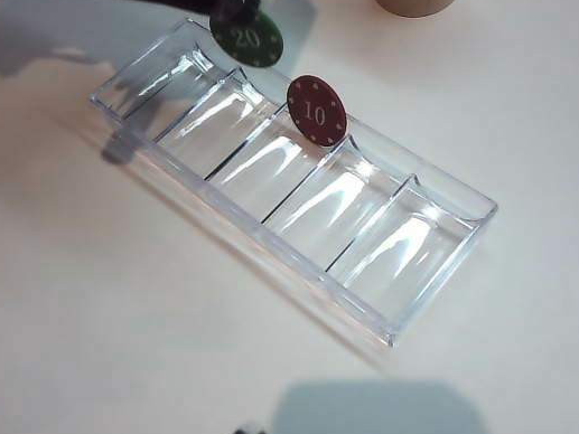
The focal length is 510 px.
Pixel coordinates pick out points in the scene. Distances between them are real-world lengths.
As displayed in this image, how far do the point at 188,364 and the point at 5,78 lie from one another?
231mm

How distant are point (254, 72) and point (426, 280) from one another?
16.2cm

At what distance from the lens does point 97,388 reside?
0.746 ft

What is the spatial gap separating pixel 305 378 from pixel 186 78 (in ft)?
0.633

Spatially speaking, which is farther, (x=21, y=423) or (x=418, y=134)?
(x=418, y=134)

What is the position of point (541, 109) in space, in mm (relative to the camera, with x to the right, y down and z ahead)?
(133, -57, 271)

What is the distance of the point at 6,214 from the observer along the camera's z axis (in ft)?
0.919

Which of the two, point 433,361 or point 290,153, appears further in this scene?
point 290,153

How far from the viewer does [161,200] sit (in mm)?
272

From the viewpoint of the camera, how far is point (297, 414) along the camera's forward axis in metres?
0.211

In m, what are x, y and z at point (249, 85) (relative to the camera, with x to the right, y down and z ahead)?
(-0.024, -0.077, 0.303)

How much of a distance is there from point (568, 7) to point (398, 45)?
103mm

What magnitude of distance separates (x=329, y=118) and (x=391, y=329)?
10.7cm

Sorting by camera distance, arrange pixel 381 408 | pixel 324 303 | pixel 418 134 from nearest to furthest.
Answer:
pixel 381 408, pixel 324 303, pixel 418 134

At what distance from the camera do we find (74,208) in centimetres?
27.6

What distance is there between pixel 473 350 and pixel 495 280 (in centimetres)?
3.5

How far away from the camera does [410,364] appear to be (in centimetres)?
21.6

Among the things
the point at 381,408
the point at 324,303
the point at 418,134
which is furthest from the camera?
the point at 418,134

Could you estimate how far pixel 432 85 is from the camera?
0.288m

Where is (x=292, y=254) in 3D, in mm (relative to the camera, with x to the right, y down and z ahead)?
(2, 18, 247)

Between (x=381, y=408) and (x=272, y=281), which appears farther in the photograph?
(x=272, y=281)

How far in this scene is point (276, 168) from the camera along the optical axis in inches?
10.73

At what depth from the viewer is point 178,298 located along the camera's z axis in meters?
0.243
